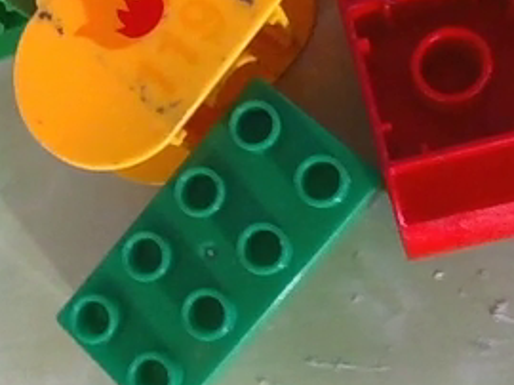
Operator: Can the hand, opened 2 cm, get around the green eight-stud lego? Reply YES or NO.
Robot: NO
Operator: Please report the distance between the lens and the green eight-stud lego. Give it in cm. A rough figure will do. Reply in plain English.
Robot: Approximately 14 cm.
Operator: Sanity check: how long is the green eight-stud lego really? Give it in cm. A rough figure will do. Reply in plain English.
Robot: That's around 6 cm.
